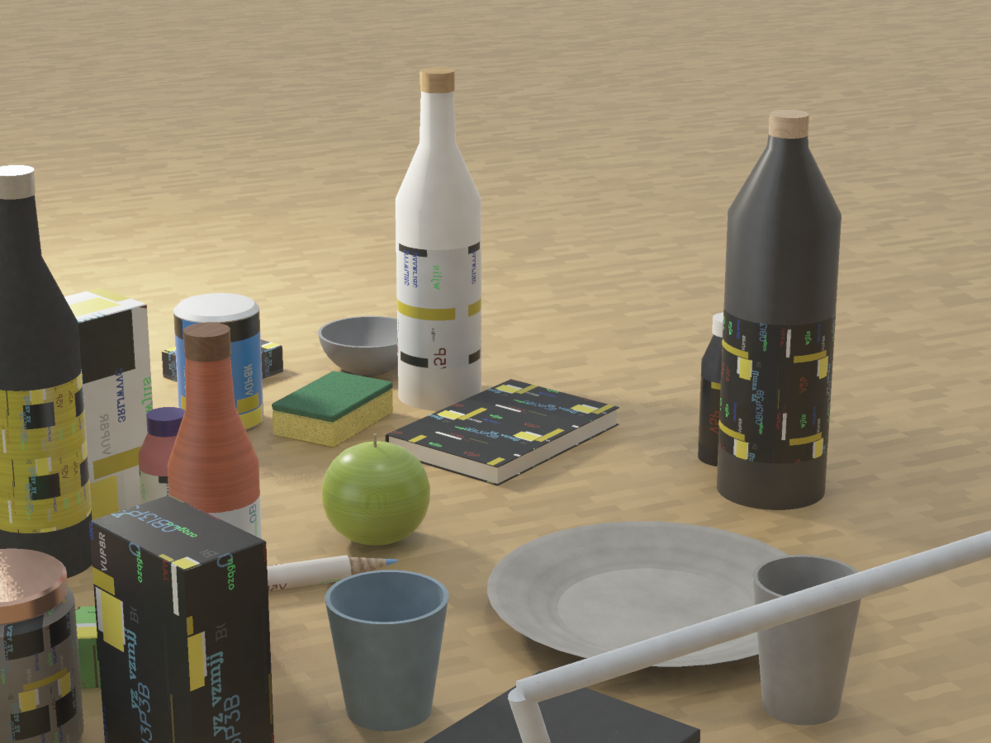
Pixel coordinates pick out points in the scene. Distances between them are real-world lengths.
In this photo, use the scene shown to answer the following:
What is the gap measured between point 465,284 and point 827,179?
0.963 meters

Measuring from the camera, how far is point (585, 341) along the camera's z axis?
6.619 ft

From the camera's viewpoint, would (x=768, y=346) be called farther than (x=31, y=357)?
Yes

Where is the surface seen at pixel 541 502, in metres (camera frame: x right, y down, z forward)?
(0.037, 0.105, 1.637)

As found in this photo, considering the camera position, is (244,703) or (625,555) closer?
(244,703)

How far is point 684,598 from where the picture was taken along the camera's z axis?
4.795ft

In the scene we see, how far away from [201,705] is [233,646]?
0.126 ft

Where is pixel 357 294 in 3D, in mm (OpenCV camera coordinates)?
(-146, -82, 2163)

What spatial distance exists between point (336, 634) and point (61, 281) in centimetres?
103.6

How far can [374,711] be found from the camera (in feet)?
4.214

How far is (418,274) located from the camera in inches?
70.69

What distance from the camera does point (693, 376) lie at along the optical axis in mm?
1919

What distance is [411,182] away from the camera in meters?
1.783

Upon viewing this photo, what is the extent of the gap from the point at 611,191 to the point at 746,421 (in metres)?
1.007

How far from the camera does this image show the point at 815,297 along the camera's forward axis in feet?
5.148

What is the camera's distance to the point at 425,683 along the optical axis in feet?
4.223

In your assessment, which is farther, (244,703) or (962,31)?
(962,31)
